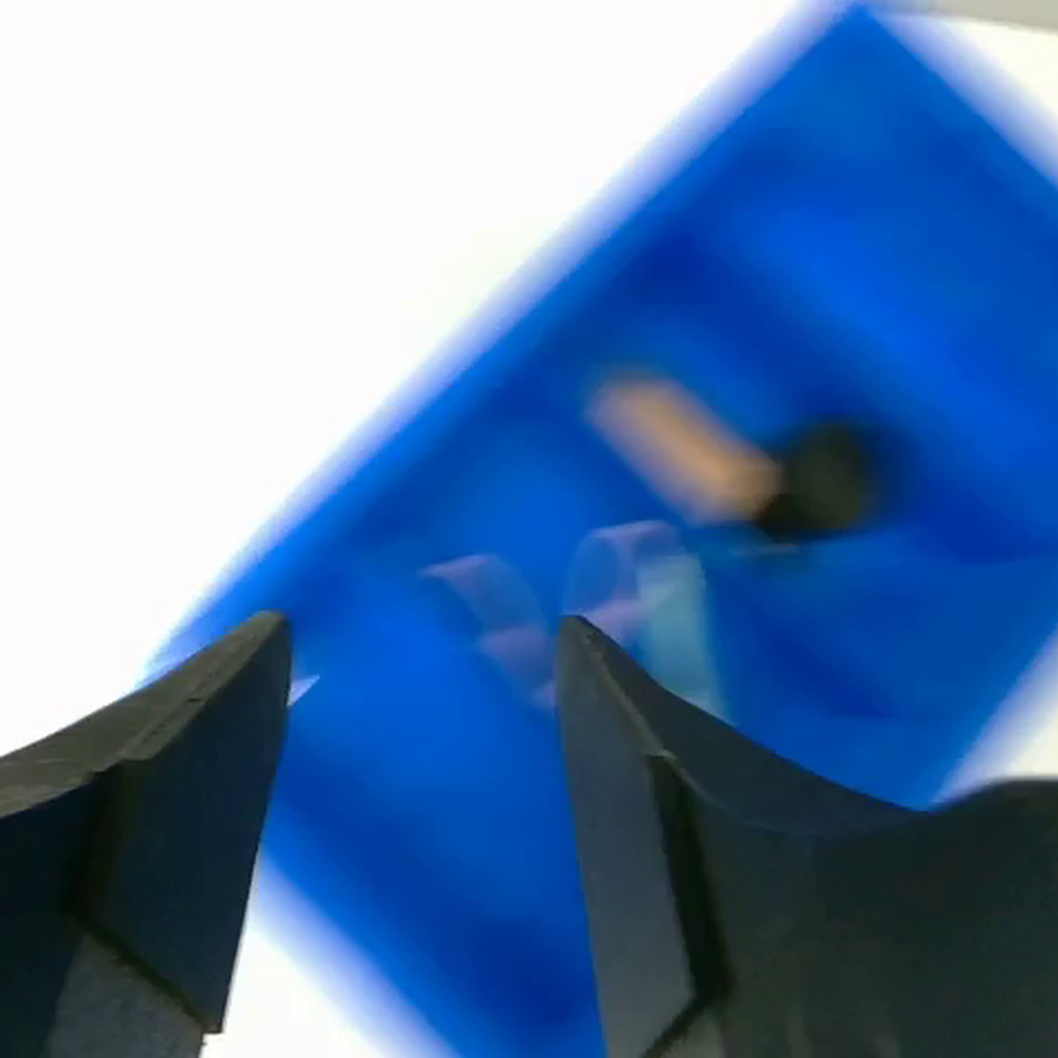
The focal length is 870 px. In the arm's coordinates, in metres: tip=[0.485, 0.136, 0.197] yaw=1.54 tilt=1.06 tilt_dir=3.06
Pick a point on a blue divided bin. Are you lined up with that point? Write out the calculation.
Blue divided bin: pixel (858, 254)
Going straight down, the gripper lands at: (398, 662)
Offset right in the picture ≈ 0.195 m
Offset up in the picture ≈ 0.174 m
Picture right, in the arm's axes = (cos(yaw), sin(yaw)) = (cos(1.54), sin(1.54)) = (0.031, 1.000)
Picture up, in the arm's axes = (-sin(yaw), cos(yaw)) = (-1.000, 0.031)
Move = offset right · picture right + offset up · picture up = 0.195 · (0.031, 1.000) + 0.174 · (-1.000, 0.031) = (-0.168, 0.200) m
Goal = tip + move = (0.485, 0.136) + (-0.168, 0.200) = (0.317, 0.336) m
Distance to move = √((-0.168)² + 0.200²) = 0.261 m
Lined up (within 0.02 m)? 0.261 ≥ 0.02, so no
